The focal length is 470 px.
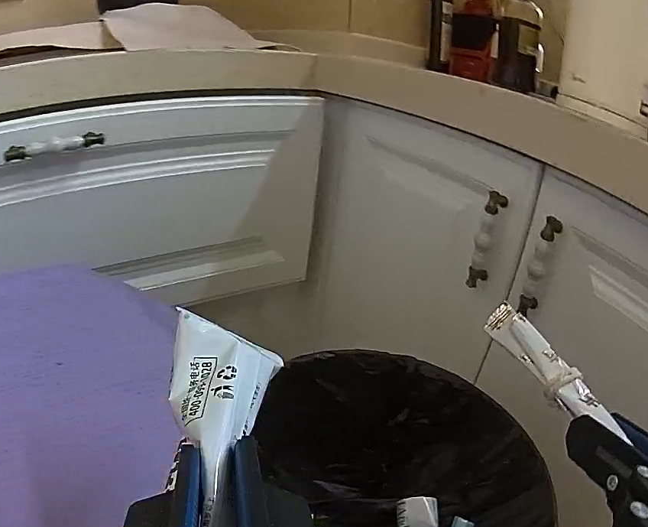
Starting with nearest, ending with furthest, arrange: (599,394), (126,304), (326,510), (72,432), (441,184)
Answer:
(72,432) → (126,304) → (326,510) → (599,394) → (441,184)

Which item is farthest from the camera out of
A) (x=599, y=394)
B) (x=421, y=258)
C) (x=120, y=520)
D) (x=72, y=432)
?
(x=421, y=258)

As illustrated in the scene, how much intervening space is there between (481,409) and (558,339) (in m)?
0.160

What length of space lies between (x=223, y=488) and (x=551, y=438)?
506 mm

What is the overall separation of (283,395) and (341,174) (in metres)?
0.430

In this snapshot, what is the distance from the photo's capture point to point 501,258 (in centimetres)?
51.9

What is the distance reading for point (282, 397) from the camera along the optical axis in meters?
0.379

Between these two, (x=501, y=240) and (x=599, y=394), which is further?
(x=501, y=240)

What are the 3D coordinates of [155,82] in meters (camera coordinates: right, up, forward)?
(-0.199, 0.237, 0.538)

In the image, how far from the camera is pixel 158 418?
0.213 m

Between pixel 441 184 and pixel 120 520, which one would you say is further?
pixel 441 184

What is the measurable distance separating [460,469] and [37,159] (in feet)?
1.798

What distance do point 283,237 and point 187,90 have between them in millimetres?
273

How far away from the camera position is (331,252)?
0.781 meters

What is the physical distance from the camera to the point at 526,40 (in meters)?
0.705

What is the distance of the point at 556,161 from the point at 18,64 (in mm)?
585

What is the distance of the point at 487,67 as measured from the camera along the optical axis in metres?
0.851

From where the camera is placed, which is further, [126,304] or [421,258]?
[421,258]

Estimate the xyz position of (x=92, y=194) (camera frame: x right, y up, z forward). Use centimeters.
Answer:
(-27.5, 9.2, 51.8)

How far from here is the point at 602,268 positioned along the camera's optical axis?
419 mm

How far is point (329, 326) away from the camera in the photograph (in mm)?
817

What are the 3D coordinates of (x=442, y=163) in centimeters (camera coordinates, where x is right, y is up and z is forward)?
(15.0, 12.6, 56.6)

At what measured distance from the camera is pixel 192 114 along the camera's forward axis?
1.833 feet
